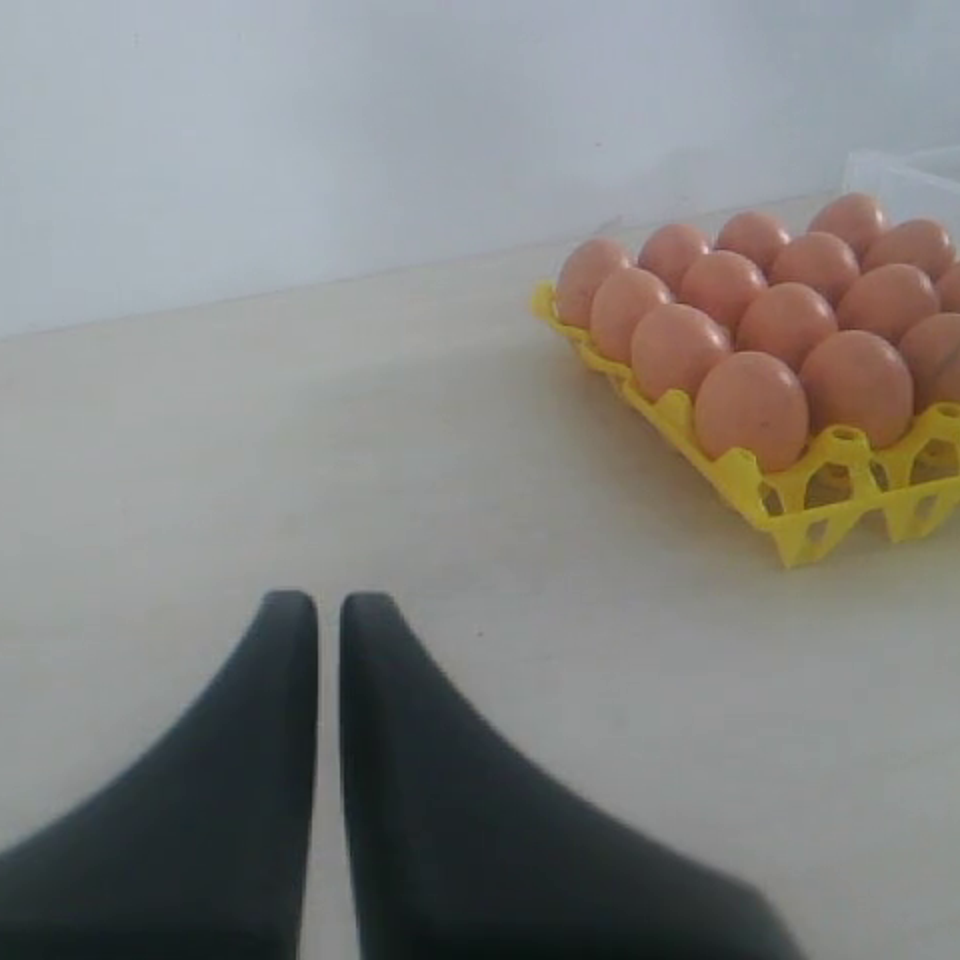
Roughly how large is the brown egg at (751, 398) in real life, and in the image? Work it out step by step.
Real size ~ 3.7 cm
Edges: (751, 353), (751, 451)
Size in pixels = 451 - 353 = 98 px
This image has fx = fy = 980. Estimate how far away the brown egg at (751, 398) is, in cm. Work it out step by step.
Distance from the camera = focal length * real size / size in pixels = 980 * 3.7 / 98 = 37.0 cm
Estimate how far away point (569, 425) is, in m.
0.490
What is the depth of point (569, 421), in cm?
49.4
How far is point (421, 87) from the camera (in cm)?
64.7
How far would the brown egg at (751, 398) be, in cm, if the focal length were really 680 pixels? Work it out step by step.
Distance from the camera = focal length * real size / size in pixels = 680 * 3.7 / 98 = 25.7 cm
